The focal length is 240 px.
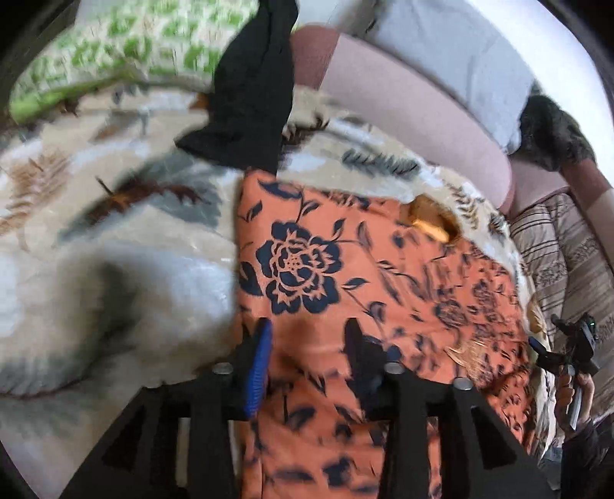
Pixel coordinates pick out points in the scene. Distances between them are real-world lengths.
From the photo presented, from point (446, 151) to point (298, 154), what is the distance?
387 millimetres

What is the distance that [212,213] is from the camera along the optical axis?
18.1 centimetres

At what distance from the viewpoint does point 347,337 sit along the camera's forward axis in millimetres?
108

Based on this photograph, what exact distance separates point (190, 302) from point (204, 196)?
9.5cm

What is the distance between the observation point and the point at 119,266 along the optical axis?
10.9cm

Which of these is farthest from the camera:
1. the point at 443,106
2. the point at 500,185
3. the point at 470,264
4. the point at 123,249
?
the point at 500,185

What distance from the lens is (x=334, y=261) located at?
0.609ft

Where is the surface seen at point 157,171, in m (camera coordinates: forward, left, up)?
(0.183, 0.143, 0.090)

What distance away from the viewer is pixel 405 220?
0.28m

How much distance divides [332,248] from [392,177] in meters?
0.24

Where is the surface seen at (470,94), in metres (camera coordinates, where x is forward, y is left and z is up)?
(0.398, -0.452, 0.464)

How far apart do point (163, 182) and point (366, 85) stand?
409 millimetres

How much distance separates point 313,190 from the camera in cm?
22.3

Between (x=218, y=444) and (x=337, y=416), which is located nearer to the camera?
(x=218, y=444)

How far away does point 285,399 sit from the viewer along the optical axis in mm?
119

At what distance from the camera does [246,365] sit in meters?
0.08

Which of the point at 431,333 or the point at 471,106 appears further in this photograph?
the point at 471,106

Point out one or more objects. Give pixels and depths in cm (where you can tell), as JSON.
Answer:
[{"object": "grey cushion", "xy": [441, 50]}, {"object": "leaf-print blanket", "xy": [96, 250]}, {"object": "green-and-white pillow", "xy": [115, 50]}, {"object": "pink backrest", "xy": [403, 115], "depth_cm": 38.9}, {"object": "black garment", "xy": [250, 96], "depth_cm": 23.3}, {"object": "orange garment", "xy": [345, 276], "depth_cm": 18.2}]
